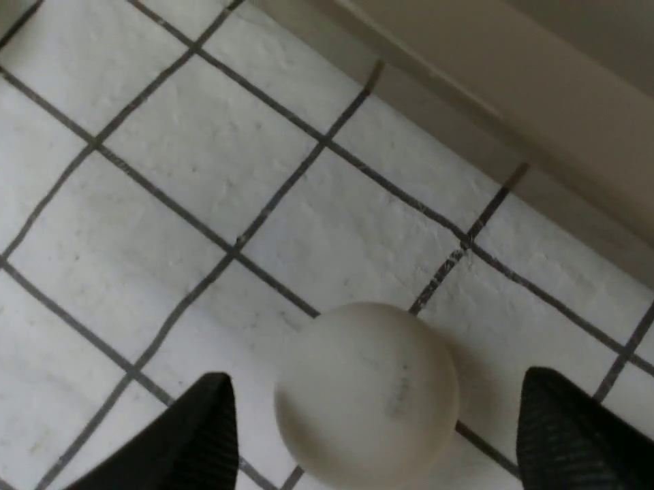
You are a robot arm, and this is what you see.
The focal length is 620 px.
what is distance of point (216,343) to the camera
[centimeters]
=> 15.9
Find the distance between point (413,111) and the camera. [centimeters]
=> 16.0
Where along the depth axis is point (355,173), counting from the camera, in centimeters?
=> 17.0
